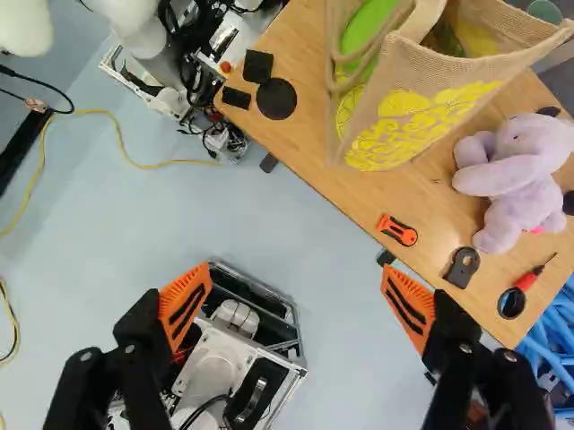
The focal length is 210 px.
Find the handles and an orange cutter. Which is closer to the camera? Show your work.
Handles: at (404, 31), depth ≈ 20.4 cm
Orange cutter: at (396, 231), depth ≈ 54.2 cm
Depths: 20.4 < 54.2
Closer: handles
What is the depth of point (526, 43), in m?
0.22
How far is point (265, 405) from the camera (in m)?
0.70
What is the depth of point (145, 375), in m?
0.09
